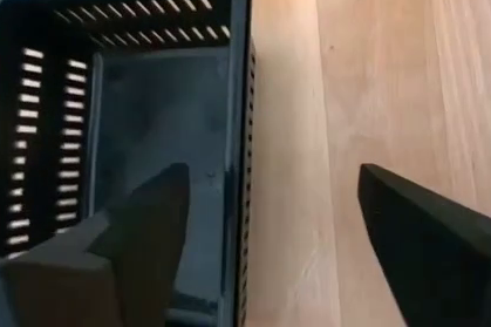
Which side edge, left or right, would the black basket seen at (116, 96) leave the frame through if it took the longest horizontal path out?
Right
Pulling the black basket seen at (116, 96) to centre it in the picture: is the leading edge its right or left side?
Right
